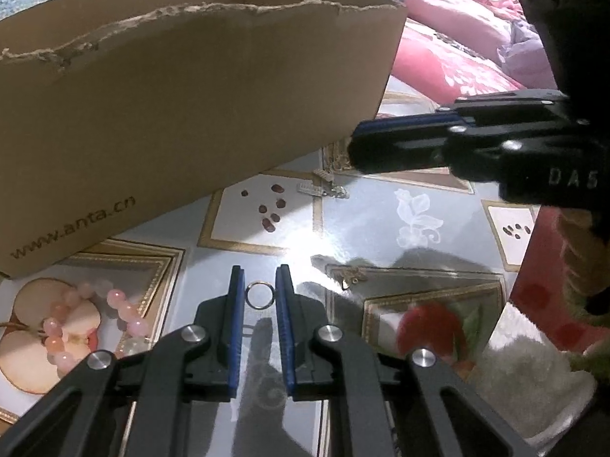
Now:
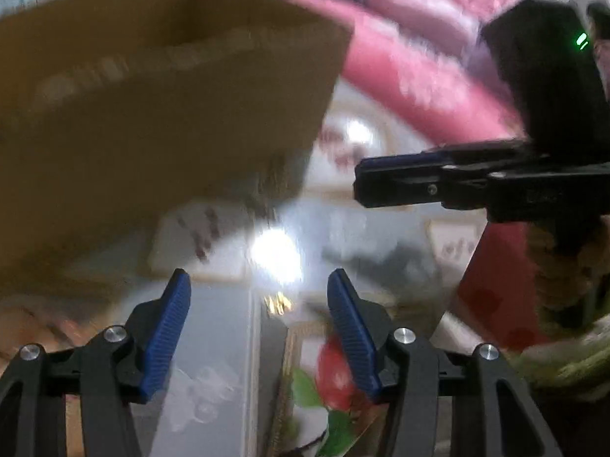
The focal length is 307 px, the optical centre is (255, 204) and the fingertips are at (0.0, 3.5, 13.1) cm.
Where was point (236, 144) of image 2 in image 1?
[301, 111]
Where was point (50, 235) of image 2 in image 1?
[103, 193]
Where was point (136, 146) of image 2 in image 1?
[205, 93]
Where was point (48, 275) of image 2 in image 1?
[97, 243]
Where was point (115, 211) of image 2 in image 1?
[177, 173]
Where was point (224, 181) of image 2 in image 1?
[289, 156]
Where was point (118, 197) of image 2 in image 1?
[182, 155]
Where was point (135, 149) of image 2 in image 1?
[203, 97]
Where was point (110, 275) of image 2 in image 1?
[167, 245]
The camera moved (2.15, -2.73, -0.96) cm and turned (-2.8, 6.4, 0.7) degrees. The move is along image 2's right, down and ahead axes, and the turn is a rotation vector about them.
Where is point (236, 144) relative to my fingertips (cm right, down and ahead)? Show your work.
Same point in image 1: (301, 111)
Lens distortion: small
Without the rotation = (301, 111) rotated by (2.8, -6.4, -0.7) degrees = (266, 95)
Shift in y = 95 − 144 = -49 px
Pixels from centre = 95 − 204 = -109 px
Depth = (focal length × move down − pixels from centre × move ahead) ÷ shift = (307 × (-2.73) − (-109) × (-0.96)) ÷ (-49) = (-838.11 − 104.64) ÷ (-49) = -942.75 ÷ (-49) = 19.2 cm
Right of the camera = (x − centre x) × depth ÷ focal length = (236 − 255) × 19.2 ÷ 307 = -1.2 cm
Down from the camera = (y − centre y) × depth ÷ focal length = (144 − 204) × 19.2 ÷ 307 = -3.8 cm
From the fingertips = (right, down, depth) − fingertips = (-1.2, -3.8, 19.2) − (0.0, 3.5, 13.1) = (-1.2, -7.3, 6.1) cm
Between the fingers? no
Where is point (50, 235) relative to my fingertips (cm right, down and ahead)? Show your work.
Same point in image 1: (103, 193)
Lens distortion: too large to triangulate
Depth by eye ≈ 14.1 cm
Right of the camera ≈ -11.3 cm
Down from the camera ≈ 1.7 cm
From the fingertips = (right, down, depth) − fingertips = (-11.3, 1.7, 14.1) − (0.0, 3.5, 13.1) = (-11.3, -1.8, 1.0) cm
Between the fingers? no
